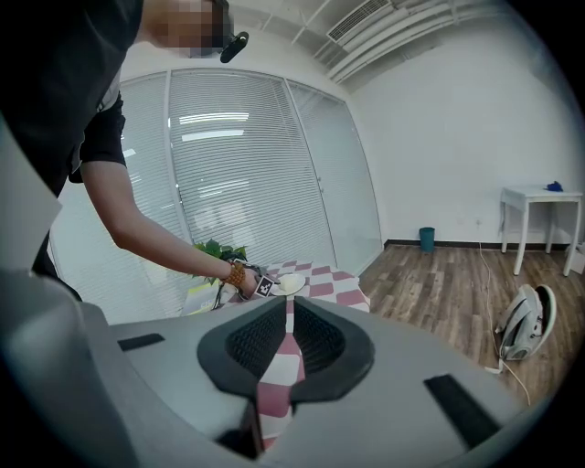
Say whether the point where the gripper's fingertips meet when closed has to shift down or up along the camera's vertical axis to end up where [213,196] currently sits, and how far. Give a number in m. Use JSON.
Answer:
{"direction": "up", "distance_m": 0.254}

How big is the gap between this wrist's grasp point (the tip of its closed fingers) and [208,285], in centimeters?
74.1

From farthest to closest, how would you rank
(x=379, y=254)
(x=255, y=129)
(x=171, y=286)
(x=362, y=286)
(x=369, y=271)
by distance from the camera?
(x=379, y=254) → (x=369, y=271) → (x=362, y=286) → (x=255, y=129) → (x=171, y=286)

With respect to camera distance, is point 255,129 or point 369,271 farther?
point 369,271

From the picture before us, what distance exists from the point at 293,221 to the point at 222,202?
1.680 ft

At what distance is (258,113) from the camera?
0.869 m

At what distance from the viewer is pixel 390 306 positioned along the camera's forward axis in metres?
0.918

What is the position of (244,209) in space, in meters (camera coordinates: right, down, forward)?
(-0.300, -0.133, 0.838)

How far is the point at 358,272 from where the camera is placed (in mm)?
1466

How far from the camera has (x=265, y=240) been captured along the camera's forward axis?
35.88 inches

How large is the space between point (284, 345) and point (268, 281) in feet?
0.548

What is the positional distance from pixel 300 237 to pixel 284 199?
30.7cm

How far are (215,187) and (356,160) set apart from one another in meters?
1.571

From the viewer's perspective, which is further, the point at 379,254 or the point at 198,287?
the point at 379,254

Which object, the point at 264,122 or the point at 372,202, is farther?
the point at 372,202

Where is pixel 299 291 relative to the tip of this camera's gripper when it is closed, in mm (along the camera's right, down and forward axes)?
(33, 163, 363)

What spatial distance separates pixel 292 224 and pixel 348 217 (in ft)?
2.242

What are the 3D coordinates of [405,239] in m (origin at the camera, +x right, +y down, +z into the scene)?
(1.661, 0.133, 1.688)

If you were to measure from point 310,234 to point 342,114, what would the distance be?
64.53 inches

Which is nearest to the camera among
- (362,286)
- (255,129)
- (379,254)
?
(255,129)

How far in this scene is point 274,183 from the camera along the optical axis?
3.112 ft

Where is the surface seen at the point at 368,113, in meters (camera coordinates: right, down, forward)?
(1.067, -1.631, 1.424)

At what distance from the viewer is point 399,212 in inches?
64.77

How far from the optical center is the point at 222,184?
0.764 meters

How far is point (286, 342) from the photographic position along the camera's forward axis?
0.272 metres

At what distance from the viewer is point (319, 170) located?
1.163m

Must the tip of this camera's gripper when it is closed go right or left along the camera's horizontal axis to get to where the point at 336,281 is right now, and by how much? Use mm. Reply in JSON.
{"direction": "right", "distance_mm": 166}
